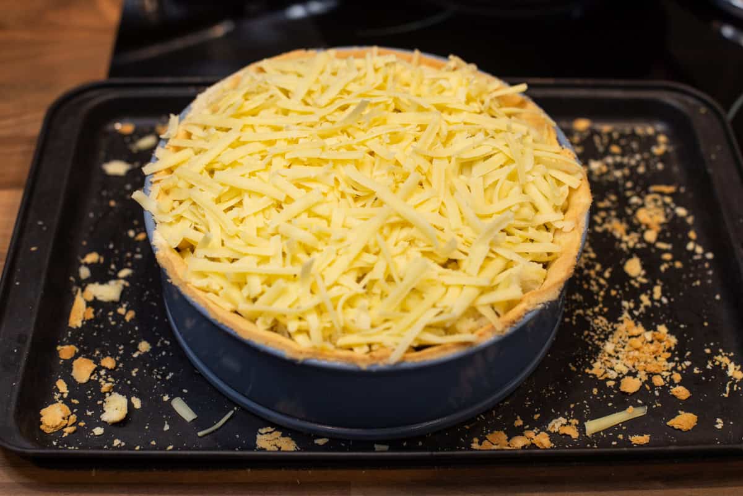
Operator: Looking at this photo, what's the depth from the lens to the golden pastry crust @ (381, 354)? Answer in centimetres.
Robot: 50.7
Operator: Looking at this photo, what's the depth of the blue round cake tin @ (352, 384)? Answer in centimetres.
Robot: 52.0
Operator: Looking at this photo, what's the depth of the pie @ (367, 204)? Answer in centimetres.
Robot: 54.1
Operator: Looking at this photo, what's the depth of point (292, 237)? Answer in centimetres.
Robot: 52.2
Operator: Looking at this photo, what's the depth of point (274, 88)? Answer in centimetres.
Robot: 59.5
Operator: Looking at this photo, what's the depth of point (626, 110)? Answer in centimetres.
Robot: 70.0
